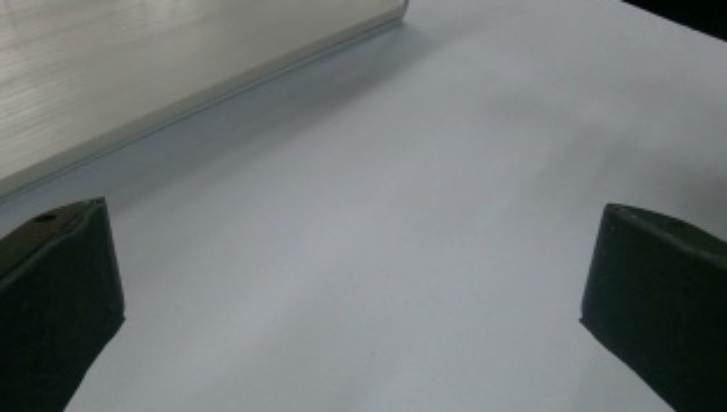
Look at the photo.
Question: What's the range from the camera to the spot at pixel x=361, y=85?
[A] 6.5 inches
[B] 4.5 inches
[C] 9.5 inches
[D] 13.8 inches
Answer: D

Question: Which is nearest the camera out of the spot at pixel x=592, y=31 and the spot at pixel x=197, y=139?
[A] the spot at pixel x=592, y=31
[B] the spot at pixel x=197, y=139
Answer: B

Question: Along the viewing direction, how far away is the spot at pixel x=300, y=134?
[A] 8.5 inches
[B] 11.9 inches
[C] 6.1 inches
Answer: B

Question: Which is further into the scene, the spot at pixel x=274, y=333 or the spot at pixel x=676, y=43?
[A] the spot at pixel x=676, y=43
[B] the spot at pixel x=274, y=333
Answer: A

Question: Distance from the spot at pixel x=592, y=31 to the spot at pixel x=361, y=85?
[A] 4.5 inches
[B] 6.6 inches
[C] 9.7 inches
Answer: C

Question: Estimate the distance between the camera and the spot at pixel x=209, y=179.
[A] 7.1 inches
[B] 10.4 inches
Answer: B

